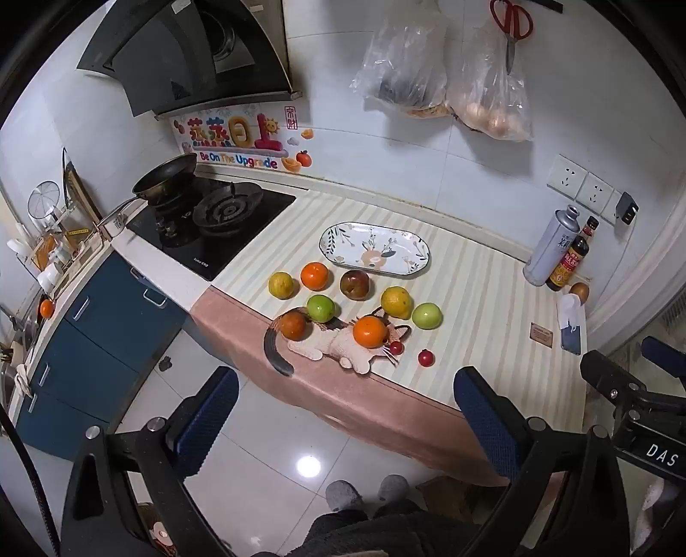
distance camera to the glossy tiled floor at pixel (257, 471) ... 38.5 in
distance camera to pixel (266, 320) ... 22.3 in
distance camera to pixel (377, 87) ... 15.7 in
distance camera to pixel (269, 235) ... 28.8 in
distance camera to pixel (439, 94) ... 16.2 in
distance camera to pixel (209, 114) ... 30.5 in
